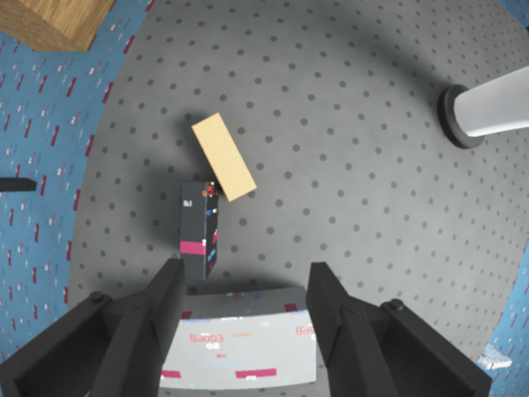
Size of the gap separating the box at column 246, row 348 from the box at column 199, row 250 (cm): 4.0
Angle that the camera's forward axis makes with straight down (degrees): 3
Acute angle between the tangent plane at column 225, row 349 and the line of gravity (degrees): 90
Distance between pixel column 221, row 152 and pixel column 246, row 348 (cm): 18.9
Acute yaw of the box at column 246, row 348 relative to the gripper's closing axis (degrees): 8
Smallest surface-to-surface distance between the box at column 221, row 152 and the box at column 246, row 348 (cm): 10.4
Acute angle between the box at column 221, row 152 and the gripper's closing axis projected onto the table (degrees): 62
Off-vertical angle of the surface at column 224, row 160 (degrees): 90
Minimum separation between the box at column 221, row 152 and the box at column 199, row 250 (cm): 0.5
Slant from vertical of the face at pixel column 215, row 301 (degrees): 0
